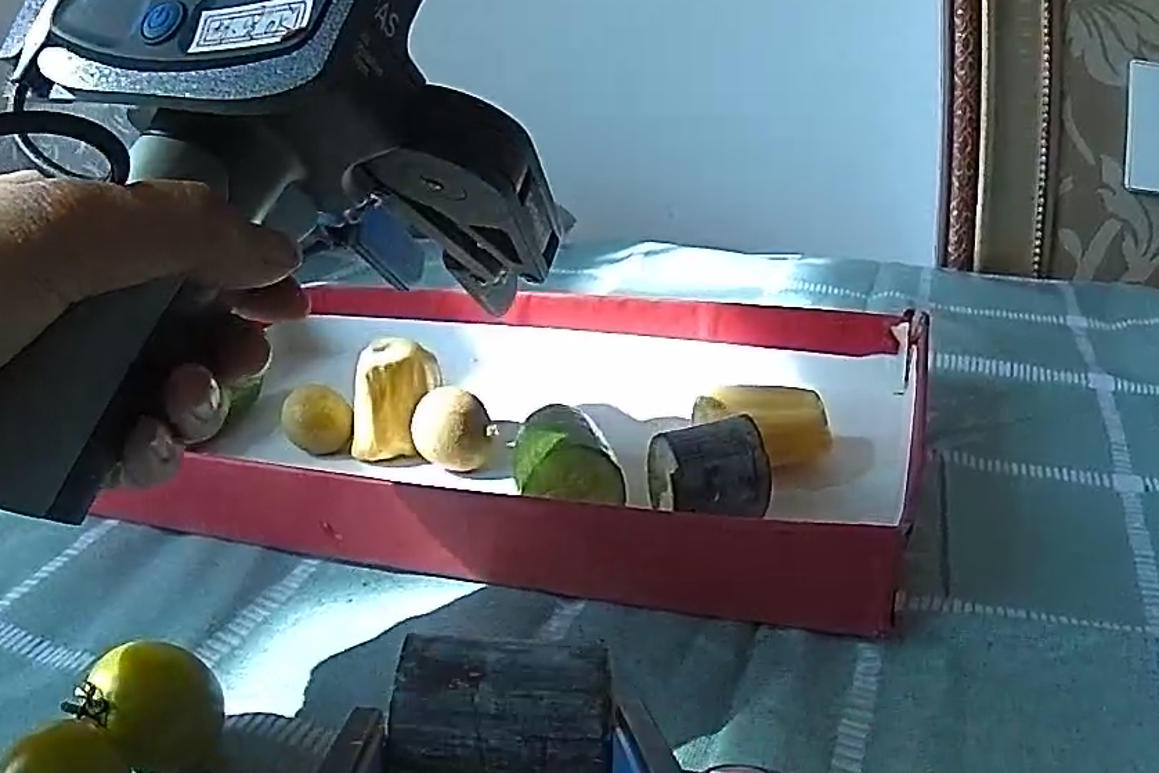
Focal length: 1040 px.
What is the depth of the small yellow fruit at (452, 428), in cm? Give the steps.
Physical size: about 3.0 cm
Endpoints: (412, 415), (493, 441)
Apparent size = sqrt((493 - 412)^2 + (441 - 415)^2) = 85 px
Depth = focal length * physical size / apparent size = 1040 * 3.0 / 85 = 36.7 cm
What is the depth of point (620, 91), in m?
0.781
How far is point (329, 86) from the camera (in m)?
0.200
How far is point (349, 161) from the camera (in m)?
0.248
